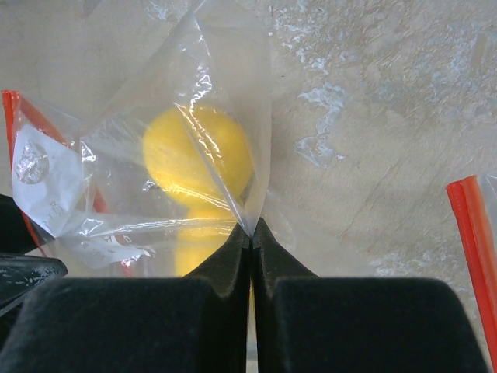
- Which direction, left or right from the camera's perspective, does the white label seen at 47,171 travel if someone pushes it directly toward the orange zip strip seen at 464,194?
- Right.
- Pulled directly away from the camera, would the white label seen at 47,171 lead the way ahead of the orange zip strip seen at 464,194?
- Yes.
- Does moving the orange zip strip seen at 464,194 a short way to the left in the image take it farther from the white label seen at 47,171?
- No.
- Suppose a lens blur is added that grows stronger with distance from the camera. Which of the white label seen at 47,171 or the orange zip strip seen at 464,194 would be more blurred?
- The white label.
